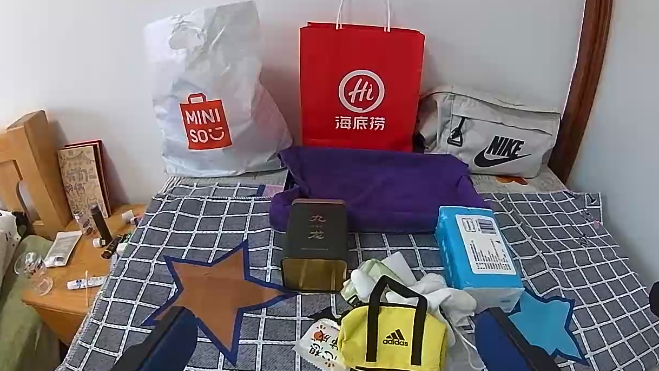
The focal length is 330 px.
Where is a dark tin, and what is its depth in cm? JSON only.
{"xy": [316, 245], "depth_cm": 39.8}
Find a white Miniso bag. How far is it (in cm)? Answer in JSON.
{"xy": [208, 98], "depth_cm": 49.1}
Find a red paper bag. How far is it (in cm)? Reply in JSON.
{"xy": [362, 88], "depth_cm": 58.6}
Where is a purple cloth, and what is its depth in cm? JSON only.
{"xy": [375, 188], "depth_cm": 60.2}
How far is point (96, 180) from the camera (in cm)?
72.7
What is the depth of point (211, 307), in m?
0.39
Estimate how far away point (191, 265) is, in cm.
43.4
